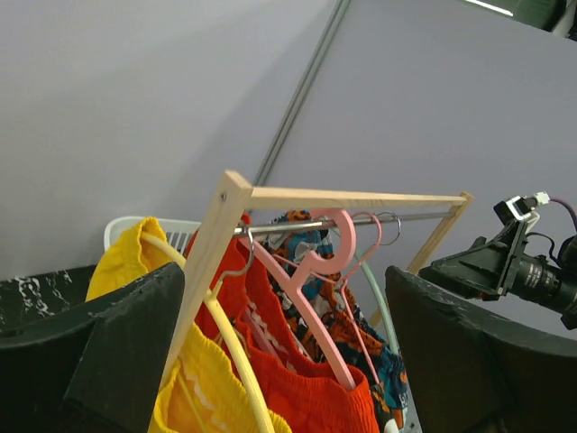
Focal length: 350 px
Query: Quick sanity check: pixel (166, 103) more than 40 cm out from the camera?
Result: yes
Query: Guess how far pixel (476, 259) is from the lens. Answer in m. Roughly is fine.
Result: ~0.46 m
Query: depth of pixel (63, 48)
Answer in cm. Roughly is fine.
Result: ~58 cm
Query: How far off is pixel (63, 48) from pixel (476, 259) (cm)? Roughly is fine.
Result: ~72 cm
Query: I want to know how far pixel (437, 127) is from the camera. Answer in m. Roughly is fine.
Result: ~0.86 m
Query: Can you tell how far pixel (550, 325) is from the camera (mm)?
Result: ~737 mm
